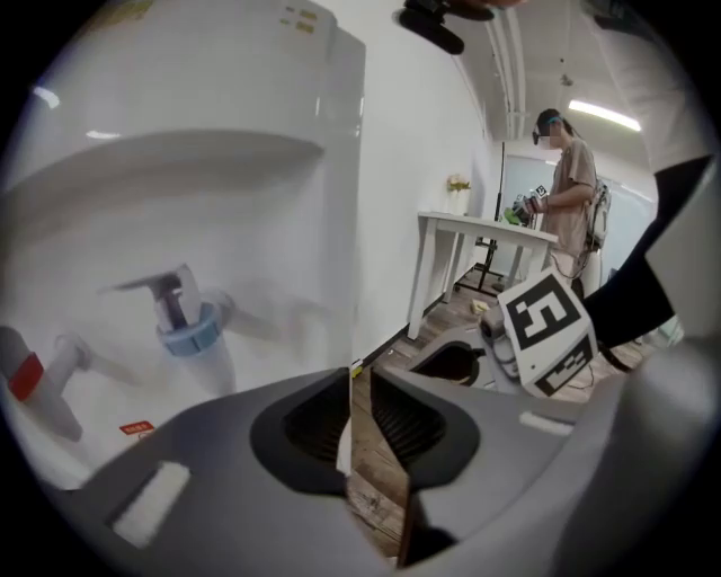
So how far away from us is the surface at [355, 415] in this picture? No need to be exact.
58 centimetres
What's the depth of the surface at [436, 276] in this frame? No need to be exact.
124 centimetres
From where this photo was taken, how far away is the white table at [473, 231]? No need to be exact.
63 centimetres
From this vantage point, how far off is the surface at [288, 372]? No need to be exact.
13 centimetres
